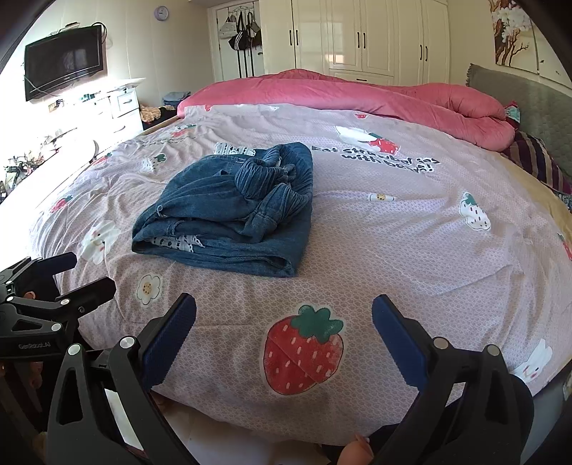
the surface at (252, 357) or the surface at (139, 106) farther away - the surface at (139, 106)
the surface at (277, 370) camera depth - 14 cm
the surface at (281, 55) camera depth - 202 cm
